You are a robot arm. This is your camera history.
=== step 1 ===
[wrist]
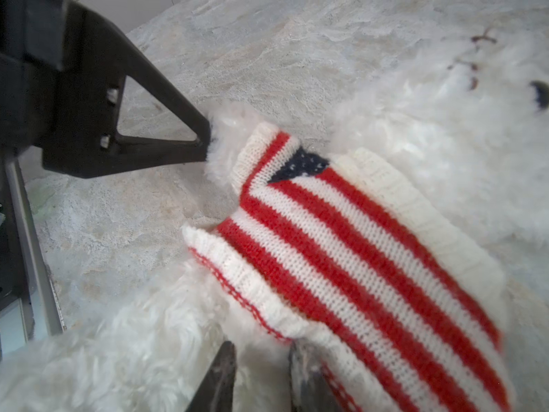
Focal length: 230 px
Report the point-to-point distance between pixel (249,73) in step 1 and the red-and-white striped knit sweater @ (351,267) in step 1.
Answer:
It comes to 28.5 cm.
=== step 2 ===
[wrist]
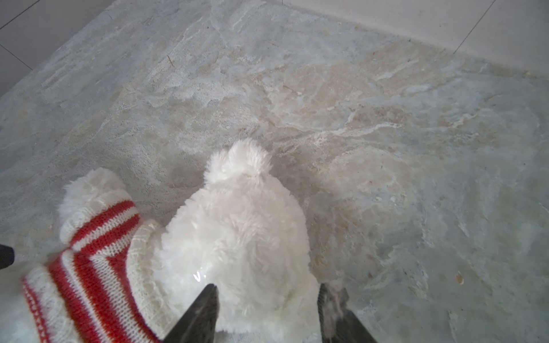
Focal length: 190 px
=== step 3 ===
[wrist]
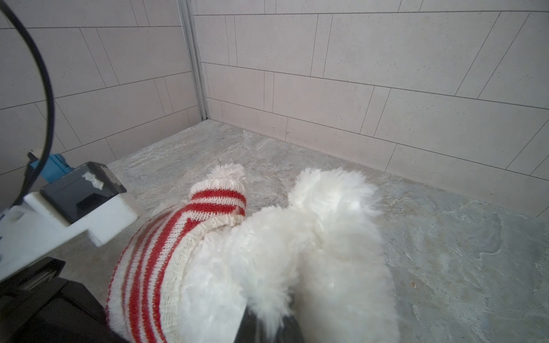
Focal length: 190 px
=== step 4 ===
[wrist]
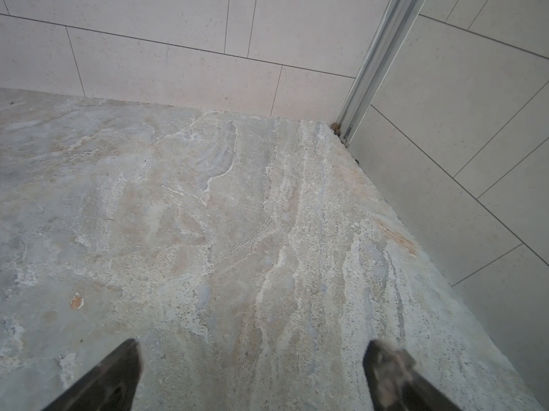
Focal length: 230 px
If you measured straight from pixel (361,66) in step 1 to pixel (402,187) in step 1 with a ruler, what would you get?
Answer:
It comes to 23.5 cm.
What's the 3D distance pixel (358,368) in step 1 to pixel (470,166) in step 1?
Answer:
Roughly 8.7 cm.
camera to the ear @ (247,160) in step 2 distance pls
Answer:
It's roughly 16.8 cm from the lens.
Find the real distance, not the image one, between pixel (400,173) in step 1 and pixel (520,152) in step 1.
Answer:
I'd say 4.2 cm.
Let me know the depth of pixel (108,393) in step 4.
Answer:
About 6.2 cm.
